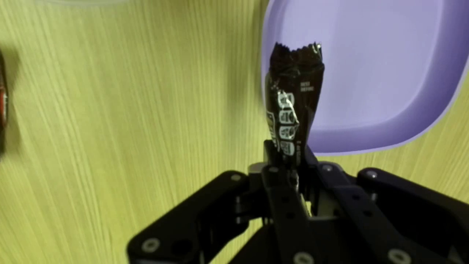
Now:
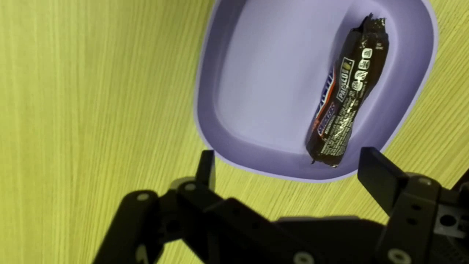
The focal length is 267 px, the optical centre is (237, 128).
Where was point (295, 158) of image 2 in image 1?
[365, 130]
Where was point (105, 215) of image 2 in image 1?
hidden
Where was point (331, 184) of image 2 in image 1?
[407, 144]
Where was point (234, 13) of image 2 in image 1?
[275, 21]
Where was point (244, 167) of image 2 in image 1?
[322, 153]
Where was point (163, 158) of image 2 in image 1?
[245, 166]
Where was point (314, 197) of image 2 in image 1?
[393, 161]
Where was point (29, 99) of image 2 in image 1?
[126, 151]
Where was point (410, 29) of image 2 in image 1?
out of view
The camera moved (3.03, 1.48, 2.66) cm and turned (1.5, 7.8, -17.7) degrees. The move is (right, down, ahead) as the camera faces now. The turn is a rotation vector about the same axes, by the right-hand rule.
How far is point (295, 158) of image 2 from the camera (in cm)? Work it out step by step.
Same point in image 1: (365, 130)
Lens distortion: small
Without the rotation = (365, 130) rotated by (-1.5, -7.8, 17.7) degrees = (316, 168)
Disparity in x = 316 - 295 = 21 px
Pixels from centre = 316 - 237 = 79 px
Depth = (focal length * move right - pixels from centre * move ahead) / disparity = (267 * 3.03 - 79 * 2.66) / 21 = (809.01 - 210.14) / 21 = 598.87 / 21 = 28.5 cm
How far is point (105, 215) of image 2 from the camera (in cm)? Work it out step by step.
Same point in image 1: hidden, so can't triangulate
Depth: about 31.5 cm
